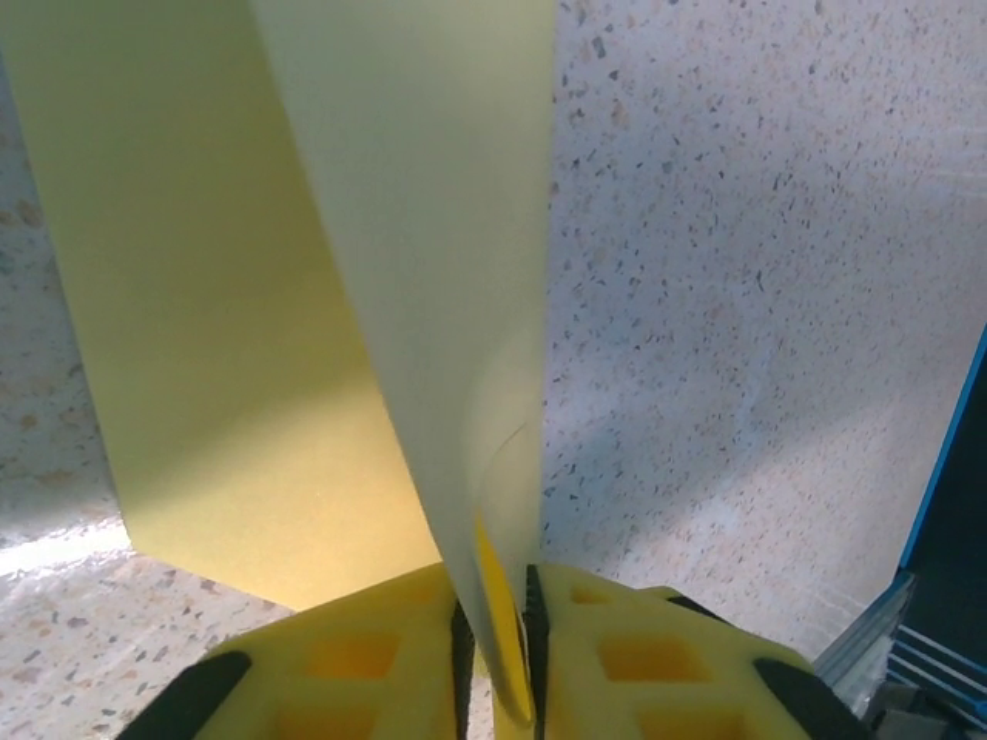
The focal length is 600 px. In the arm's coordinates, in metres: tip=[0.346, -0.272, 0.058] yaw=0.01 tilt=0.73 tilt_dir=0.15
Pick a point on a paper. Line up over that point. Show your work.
Paper: pixel (262, 478)
Where the gripper would land: (362, 476)
Error right in the image ≈ -0.020 m
Error up in the image ≈ 0.006 m
Image right, in the arm's axes = (cos(yaw), sin(yaw)) = (cos(0.01), sin(0.01)) = (1.000, 0.010)
Image up, in the arm's axes = (-sin(yaw), cos(yaw)) = (-0.010, 1.000)
Move = error right * image right + error up * image up = -0.020 * (1.000, 0.010) + 0.006 * (-0.010, 1.000) = (-0.020, 0.006) m
New position = tip + move = (0.346, -0.272) + (-0.020, 0.006) = (0.326, -0.266) m
Distance to move = sqrt((-0.020)^2 + 0.006^2) = 0.021 m
Lined up before moving (within 0.02 m)? 0.021 >= 0.02, so no
